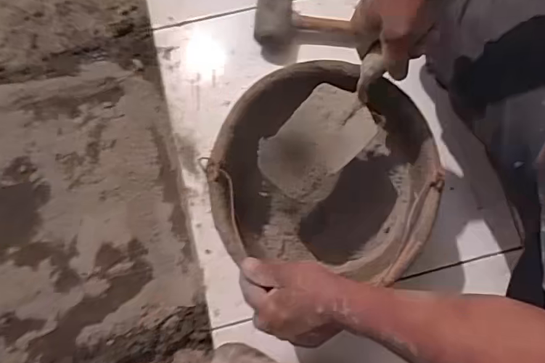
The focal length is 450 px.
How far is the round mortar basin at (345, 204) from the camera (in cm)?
57.7
